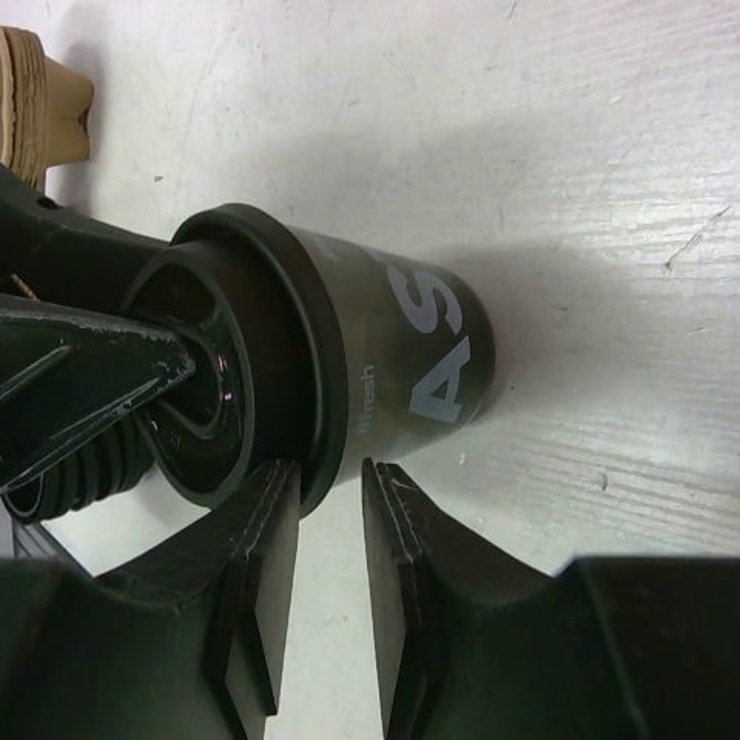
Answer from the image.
Is the target, the brown pulp cup carrier seen at [30, 100], left or right of where the fingers are?
left

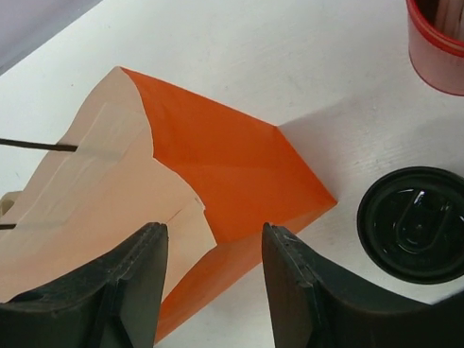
Is the target, the red cup seen at [459, 68], left or right of where the fingers are?
right

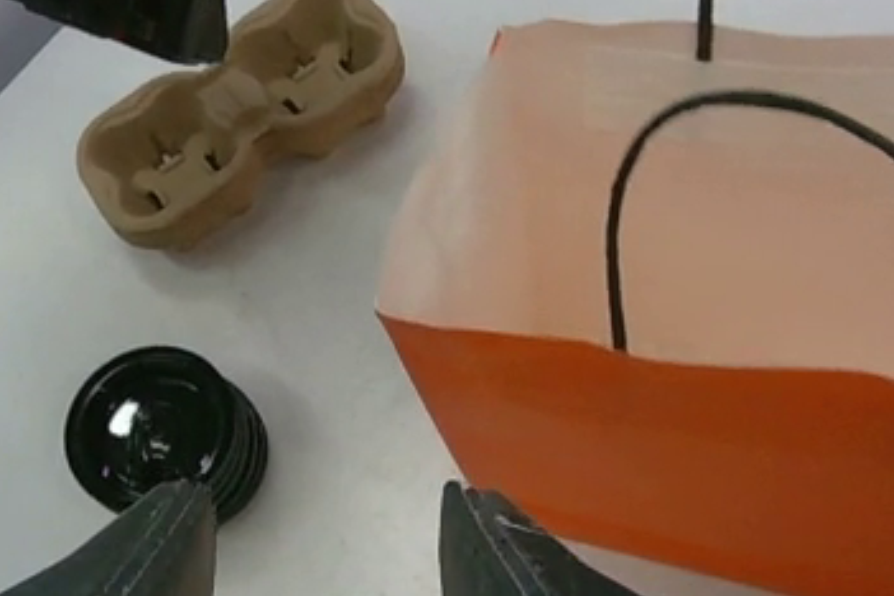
Is the target, the orange paper bag seen at [671, 286], left or right of where the fingers are?
right

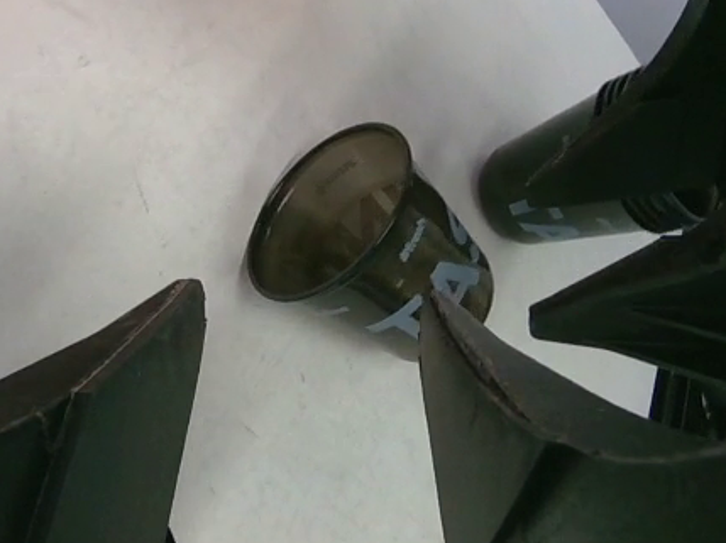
Is the target, the cup seen at [359, 198], left or right of where the fingers are?
right

